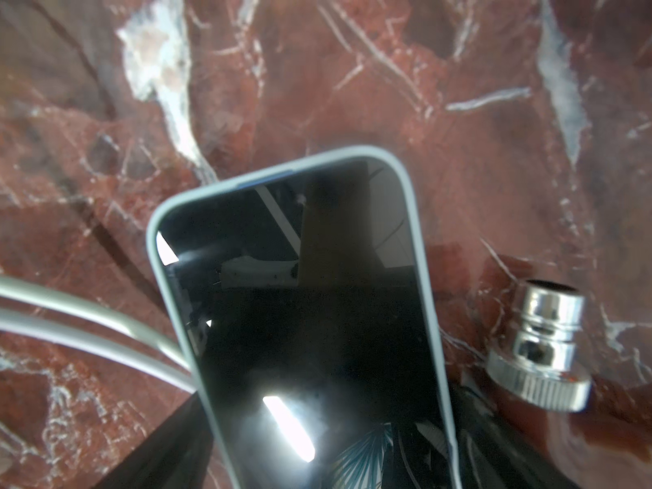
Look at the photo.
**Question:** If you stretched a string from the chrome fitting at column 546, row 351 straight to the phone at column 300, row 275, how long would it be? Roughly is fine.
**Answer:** They're about 3 inches apart.

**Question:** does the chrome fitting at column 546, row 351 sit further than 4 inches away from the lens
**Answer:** No.

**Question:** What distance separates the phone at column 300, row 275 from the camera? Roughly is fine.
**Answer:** That's 3 inches.

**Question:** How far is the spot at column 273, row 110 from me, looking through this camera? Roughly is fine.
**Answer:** 3 inches from the camera.

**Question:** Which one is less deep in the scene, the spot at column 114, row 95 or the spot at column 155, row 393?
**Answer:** Closer: the spot at column 114, row 95

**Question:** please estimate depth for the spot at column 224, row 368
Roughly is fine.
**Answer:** Roughly 3 inches.

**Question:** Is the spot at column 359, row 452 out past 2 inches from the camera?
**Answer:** Yes.

